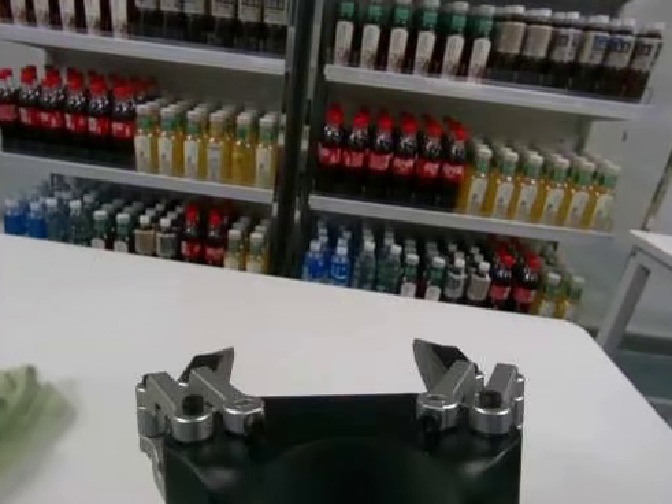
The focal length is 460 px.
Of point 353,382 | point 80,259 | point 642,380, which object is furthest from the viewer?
point 642,380

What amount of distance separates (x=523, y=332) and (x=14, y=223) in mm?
1524

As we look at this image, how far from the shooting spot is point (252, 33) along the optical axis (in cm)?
125.7

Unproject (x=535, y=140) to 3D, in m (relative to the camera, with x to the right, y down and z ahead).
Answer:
(0.697, -0.389, 1.616)

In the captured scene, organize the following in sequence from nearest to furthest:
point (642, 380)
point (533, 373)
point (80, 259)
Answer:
point (533, 373)
point (80, 259)
point (642, 380)

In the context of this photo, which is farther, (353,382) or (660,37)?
(660,37)

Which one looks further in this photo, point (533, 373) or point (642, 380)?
point (642, 380)

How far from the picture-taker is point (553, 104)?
1.25 m

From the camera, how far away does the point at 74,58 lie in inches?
60.55

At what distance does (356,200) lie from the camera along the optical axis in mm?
1336

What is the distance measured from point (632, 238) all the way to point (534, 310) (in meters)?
0.36

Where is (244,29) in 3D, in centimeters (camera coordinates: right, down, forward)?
(-25.6, -61.8, 125.3)

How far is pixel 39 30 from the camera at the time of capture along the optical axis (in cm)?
121.9

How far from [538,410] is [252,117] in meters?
1.14

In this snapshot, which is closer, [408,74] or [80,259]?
[80,259]

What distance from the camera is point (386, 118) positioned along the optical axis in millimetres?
1375

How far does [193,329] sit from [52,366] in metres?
0.14

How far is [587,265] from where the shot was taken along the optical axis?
60.75 inches

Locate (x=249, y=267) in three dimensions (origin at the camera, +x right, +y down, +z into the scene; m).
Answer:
(-0.275, 0.050, 1.432)

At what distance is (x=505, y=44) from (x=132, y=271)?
1.13 metres

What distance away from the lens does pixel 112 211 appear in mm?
1462

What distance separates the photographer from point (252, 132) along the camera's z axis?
4.383 ft

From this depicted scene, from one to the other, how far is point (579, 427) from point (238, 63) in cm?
118.6
